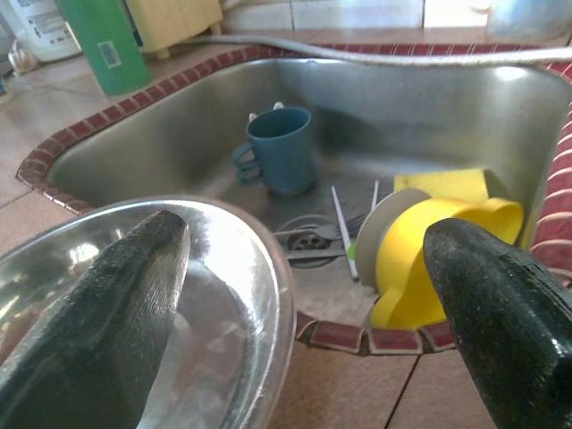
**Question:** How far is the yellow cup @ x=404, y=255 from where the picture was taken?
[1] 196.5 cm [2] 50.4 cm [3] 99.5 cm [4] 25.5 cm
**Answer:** [4]

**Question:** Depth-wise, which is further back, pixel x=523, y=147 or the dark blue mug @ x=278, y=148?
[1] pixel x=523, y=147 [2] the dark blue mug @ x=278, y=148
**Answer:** [2]

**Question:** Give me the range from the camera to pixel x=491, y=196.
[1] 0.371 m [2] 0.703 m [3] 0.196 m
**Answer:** [1]

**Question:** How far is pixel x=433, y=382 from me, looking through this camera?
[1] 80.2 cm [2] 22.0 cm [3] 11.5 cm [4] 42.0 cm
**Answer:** [3]

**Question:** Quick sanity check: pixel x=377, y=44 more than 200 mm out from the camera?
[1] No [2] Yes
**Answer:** [2]

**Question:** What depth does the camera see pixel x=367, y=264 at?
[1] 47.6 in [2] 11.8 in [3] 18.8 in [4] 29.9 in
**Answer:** [2]

